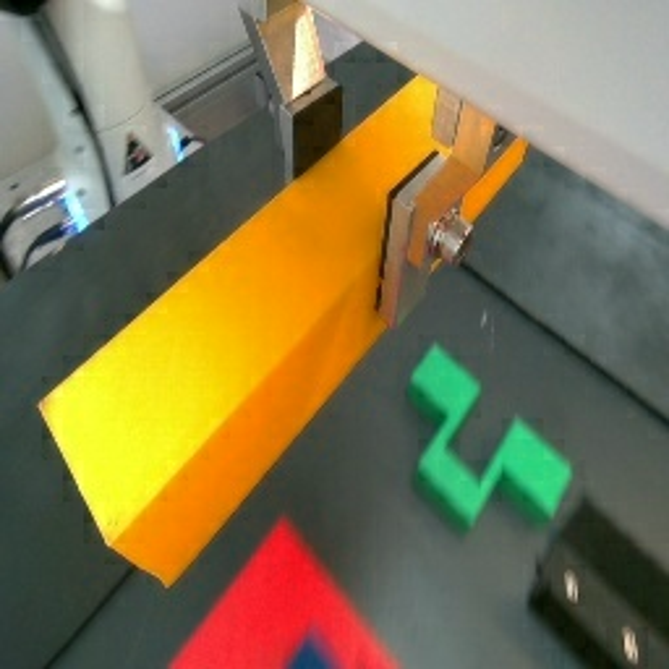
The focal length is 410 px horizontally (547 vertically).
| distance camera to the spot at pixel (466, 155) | 11.8 centimetres |
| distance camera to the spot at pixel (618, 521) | 39.4 centimetres |
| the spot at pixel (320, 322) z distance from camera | 12.4 centimetres |
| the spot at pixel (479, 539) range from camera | 38.6 centimetres |
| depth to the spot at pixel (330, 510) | 39.8 centimetres |
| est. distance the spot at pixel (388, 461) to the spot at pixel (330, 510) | 7.1 centimetres |
